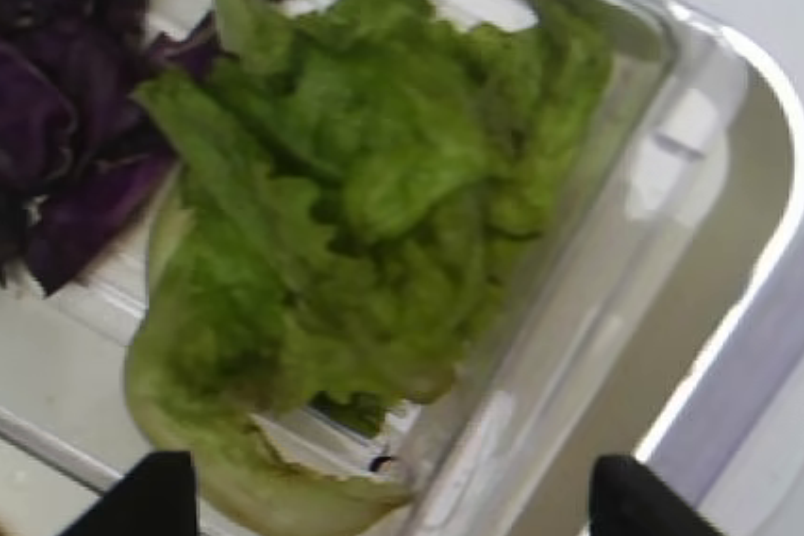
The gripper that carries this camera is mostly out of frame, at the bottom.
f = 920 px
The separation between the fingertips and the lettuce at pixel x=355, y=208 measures 7.6 centimeters.
